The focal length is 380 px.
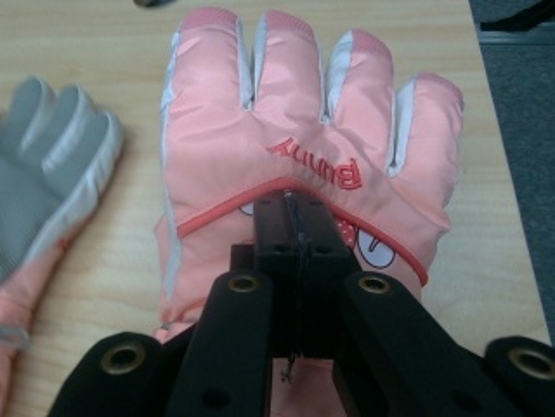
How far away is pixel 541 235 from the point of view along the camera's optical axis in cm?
83.5

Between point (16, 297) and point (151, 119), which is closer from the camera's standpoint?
point (16, 297)

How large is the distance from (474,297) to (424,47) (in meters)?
0.173

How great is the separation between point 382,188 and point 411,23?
0.212 meters

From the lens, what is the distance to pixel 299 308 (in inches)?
3.19

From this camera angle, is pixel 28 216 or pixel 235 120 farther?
pixel 28 216

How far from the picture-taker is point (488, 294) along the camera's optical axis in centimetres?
18.4

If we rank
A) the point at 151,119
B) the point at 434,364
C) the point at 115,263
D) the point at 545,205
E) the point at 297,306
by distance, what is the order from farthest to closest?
the point at 545,205 → the point at 151,119 → the point at 115,263 → the point at 297,306 → the point at 434,364

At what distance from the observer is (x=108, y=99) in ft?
0.877

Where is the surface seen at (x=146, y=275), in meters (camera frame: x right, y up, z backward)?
(-0.071, -0.036, -0.199)

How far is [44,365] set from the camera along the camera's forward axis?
0.180 metres

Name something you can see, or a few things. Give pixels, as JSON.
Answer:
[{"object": "pink glove", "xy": [316, 105]}]

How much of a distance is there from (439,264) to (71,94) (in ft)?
0.787

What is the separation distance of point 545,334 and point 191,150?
17.2 centimetres

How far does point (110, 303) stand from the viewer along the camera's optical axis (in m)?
0.193

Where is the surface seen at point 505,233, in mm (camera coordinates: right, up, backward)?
(114, -13, -197)

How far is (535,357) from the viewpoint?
0.192 ft

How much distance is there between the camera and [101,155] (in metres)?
0.214
